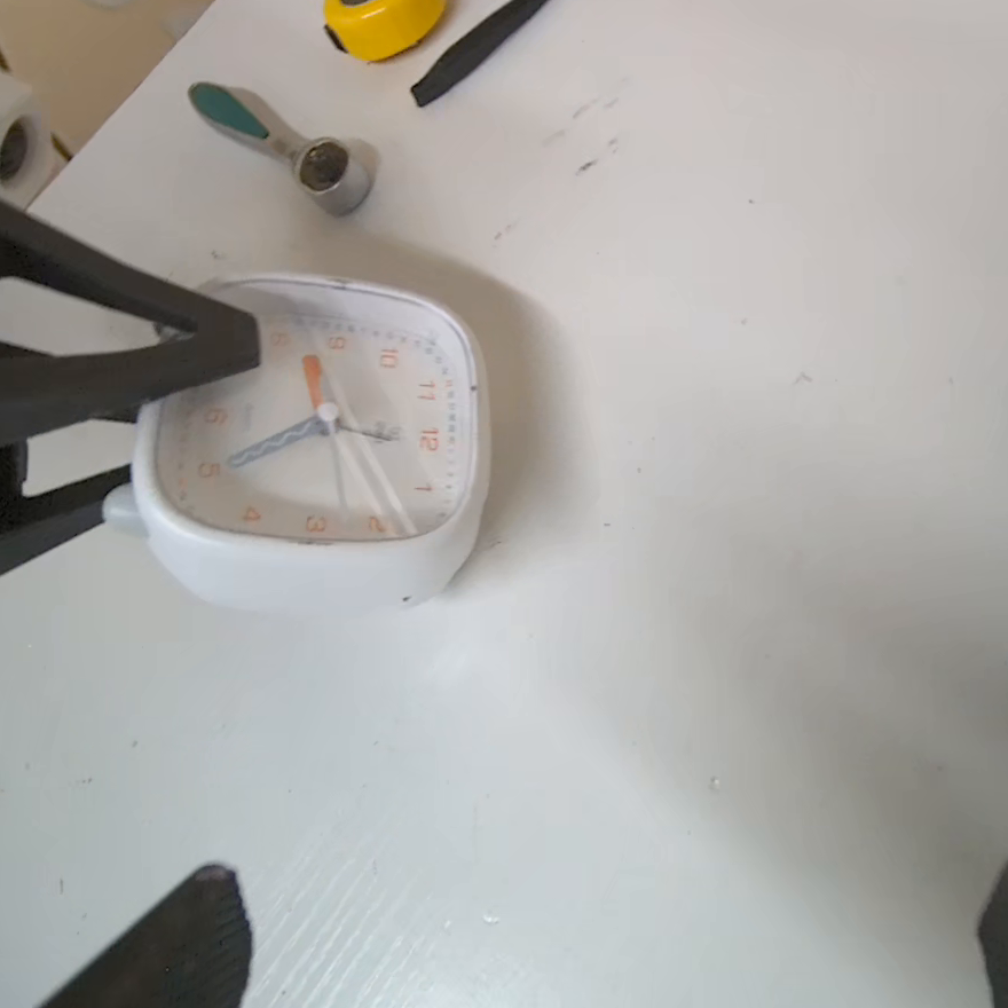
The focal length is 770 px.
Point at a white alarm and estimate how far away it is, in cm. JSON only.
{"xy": [310, 474], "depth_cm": 21.5}
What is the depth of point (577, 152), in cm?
30.6
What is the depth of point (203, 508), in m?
0.203
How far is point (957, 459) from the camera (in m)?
0.208
